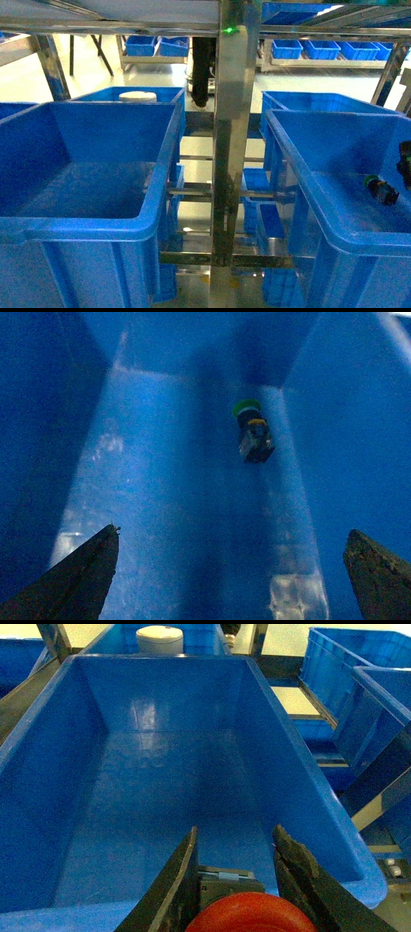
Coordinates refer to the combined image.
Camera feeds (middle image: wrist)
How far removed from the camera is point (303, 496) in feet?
1.070

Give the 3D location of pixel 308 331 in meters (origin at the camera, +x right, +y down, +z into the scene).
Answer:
(0.132, -0.172, 0.351)

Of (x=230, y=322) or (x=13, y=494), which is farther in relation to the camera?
(x=230, y=322)

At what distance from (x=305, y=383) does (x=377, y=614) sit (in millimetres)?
321

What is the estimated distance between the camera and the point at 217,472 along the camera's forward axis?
1.078 ft

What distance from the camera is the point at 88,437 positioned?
1.072ft

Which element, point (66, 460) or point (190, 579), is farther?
point (66, 460)

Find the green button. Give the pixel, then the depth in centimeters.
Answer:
(253, 431), 30.7 centimeters

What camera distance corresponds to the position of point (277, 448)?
1.181 feet

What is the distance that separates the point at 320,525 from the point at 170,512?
6.42 inches

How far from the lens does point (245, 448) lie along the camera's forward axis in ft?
1.046

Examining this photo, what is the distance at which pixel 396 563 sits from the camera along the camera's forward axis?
0.076m

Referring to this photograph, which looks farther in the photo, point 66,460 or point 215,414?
point 215,414

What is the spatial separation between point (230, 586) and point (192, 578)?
0.125 feet

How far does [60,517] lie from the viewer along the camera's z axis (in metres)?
0.271

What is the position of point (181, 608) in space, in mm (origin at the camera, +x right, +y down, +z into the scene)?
(-22, 130, 244)

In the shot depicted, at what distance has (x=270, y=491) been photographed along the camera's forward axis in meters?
0.325

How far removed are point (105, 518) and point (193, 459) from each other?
12.2cm
